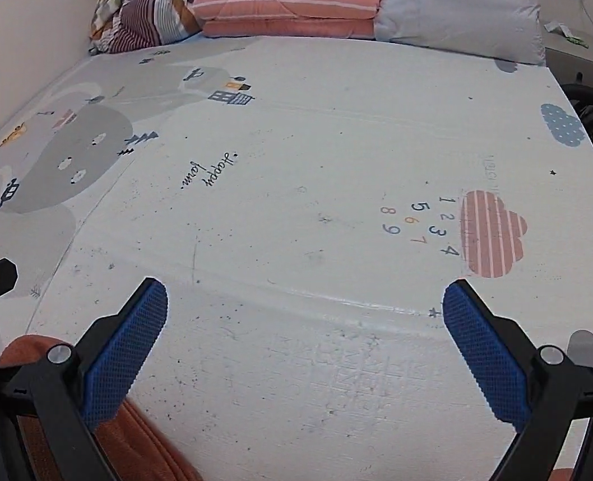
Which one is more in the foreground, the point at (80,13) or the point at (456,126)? That's the point at (456,126).
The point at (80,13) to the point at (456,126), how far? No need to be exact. Just about 1497 millimetres.
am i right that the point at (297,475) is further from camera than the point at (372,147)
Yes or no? no
